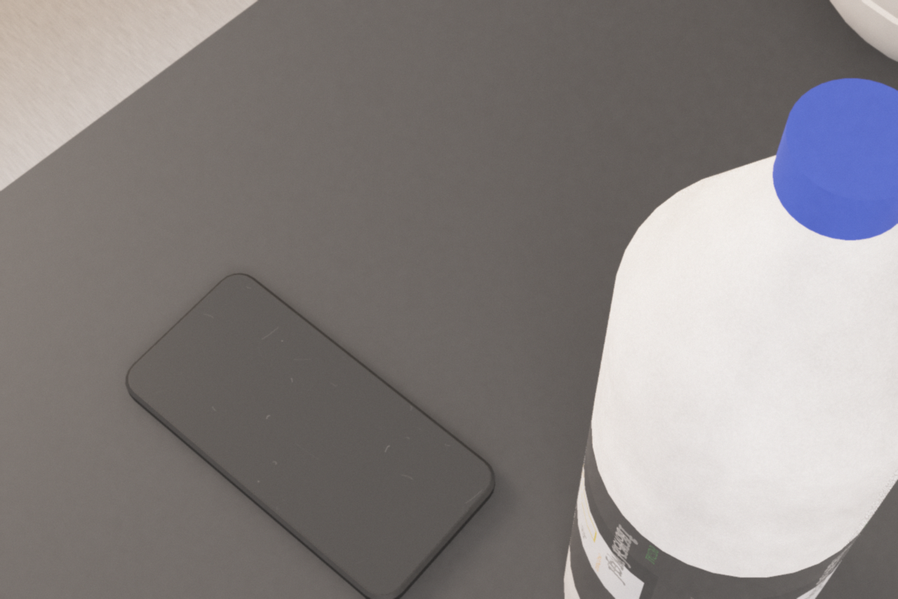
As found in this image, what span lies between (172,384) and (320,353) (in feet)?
0.203

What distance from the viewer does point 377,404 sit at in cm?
61.2

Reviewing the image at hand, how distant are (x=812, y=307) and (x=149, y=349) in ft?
1.183

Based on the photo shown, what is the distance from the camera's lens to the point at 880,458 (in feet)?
1.171

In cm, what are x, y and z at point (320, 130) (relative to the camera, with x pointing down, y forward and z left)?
(-7.7, 68.5, 5.9)

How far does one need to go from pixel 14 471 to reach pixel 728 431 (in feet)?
1.161

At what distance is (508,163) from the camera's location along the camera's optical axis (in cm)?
67.5

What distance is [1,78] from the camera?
147.4 cm

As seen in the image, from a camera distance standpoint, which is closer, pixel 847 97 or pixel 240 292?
pixel 847 97

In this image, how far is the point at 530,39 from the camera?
707 millimetres

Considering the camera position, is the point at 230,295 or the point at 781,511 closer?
the point at 781,511

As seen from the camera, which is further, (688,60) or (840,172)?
(688,60)

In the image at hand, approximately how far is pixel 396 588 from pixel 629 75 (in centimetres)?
26.7

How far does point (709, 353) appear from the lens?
0.348 metres

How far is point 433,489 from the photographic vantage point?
1.949 feet

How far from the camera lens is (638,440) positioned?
1.269ft

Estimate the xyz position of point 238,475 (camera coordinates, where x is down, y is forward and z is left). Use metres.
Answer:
(0.070, 0.598, 0.084)

